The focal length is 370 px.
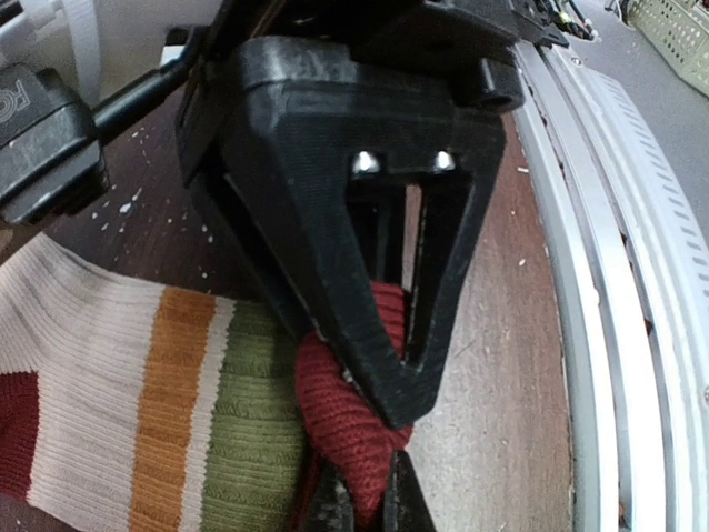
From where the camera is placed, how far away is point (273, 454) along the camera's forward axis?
9.1cm

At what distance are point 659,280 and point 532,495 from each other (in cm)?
12.9

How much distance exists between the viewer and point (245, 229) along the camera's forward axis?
0.301 feet

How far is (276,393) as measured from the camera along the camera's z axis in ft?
0.327

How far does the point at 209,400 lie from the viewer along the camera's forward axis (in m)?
0.099

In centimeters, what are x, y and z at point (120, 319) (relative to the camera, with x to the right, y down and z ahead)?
(-8.0, 1.8, 11.0)

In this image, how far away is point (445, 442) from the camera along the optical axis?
108 millimetres

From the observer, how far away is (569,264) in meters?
0.147

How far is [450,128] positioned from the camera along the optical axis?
2.85 inches

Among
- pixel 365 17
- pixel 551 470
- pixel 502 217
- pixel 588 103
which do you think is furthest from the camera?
pixel 588 103

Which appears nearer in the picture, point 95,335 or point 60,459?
point 60,459

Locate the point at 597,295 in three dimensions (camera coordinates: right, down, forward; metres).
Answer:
(0.107, 0.013, 0.140)

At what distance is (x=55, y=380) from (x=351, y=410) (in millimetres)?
102

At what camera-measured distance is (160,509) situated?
0.267 ft

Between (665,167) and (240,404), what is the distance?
0.295m

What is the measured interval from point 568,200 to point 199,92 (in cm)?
17.1

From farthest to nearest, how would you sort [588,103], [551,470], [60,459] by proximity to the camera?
1. [588,103]
2. [551,470]
3. [60,459]

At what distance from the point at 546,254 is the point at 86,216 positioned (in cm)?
20.3

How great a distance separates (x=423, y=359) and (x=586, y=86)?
27.8 cm

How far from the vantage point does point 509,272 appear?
142 mm

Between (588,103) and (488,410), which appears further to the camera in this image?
(588,103)

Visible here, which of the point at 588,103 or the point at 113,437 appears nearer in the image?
the point at 113,437

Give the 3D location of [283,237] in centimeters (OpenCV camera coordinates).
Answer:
(-1.2, -0.5, 6.5)
